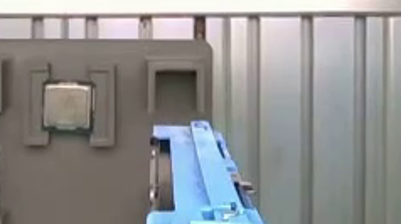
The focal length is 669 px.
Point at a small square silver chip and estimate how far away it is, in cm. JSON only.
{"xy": [65, 107], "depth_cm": 47.3}
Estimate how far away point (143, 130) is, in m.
0.484
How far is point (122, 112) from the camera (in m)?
0.484
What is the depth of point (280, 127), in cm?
49.8
